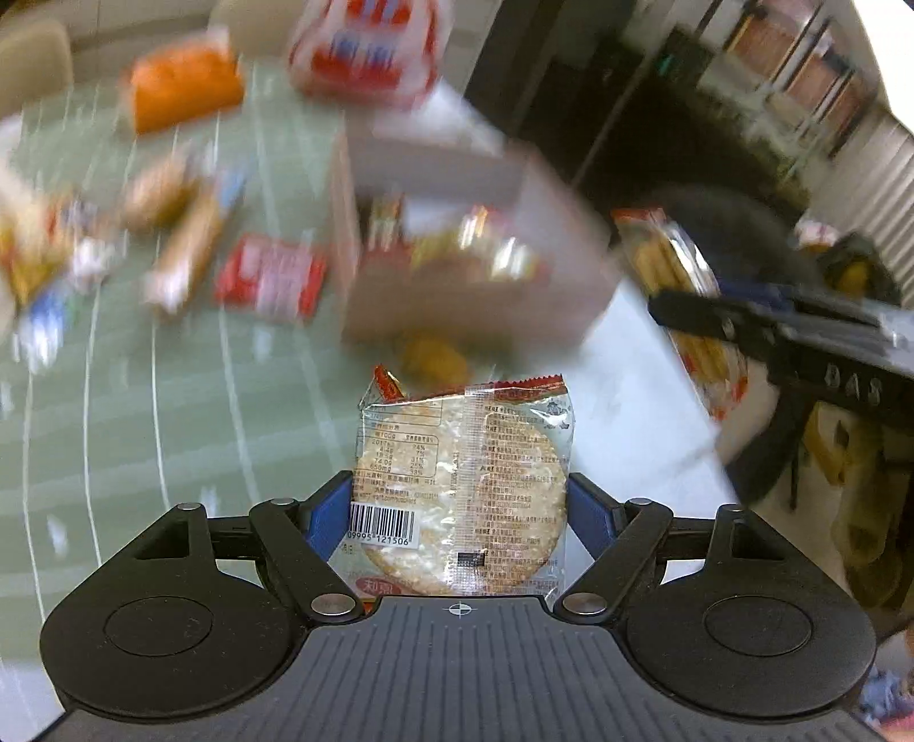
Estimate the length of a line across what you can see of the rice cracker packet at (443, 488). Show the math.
Physical size: about 6.7 cm
Edge pixels: (352, 488), (567, 490)
Size in the image = sqrt((567 - 352)^2 + (490 - 488)^2) = 215 px
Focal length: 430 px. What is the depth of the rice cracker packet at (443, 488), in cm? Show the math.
Distance from the camera = focal length * physical size / size in the image = 430 * 6.7 / 215 = 13.4 cm
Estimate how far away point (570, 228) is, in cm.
35.1
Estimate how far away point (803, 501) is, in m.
1.35
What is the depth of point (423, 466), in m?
0.13
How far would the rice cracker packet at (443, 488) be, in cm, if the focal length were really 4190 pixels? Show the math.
Distance from the camera = focal length * physical size / size in the image = 4190 * 6.7 / 215 = 130.6 cm
